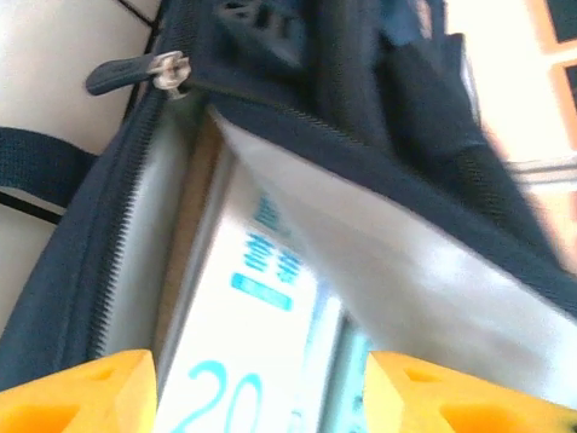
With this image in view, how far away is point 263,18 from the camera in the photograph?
152 mm

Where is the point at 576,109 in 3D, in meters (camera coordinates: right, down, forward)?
(0.360, -0.135, 0.619)

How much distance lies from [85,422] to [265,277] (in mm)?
96

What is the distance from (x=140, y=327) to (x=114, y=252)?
0.083 ft

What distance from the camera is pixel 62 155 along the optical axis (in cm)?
16.5

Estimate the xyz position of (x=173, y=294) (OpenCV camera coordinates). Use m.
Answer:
(-0.035, 0.024, 0.144)

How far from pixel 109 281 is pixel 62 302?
0.042 ft

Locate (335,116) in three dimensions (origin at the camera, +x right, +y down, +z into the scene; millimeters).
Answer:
(13, -29, 139)

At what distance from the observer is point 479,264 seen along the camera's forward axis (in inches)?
3.98

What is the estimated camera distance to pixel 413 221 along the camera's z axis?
0.345 feet

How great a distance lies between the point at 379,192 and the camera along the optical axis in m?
0.108

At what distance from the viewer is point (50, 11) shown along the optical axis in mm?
172

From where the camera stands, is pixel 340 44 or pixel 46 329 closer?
pixel 46 329

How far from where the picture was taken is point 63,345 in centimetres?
11.3

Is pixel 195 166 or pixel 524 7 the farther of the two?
pixel 524 7

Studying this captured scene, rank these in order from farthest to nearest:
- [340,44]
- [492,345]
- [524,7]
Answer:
1. [524,7]
2. [340,44]
3. [492,345]

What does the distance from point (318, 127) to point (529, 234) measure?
0.174 ft

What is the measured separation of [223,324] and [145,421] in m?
0.056

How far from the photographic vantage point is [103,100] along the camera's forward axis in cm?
18.9

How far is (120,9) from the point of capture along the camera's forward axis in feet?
0.650

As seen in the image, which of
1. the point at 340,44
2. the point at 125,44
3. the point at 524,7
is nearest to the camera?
the point at 340,44

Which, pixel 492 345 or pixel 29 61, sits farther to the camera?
pixel 29 61
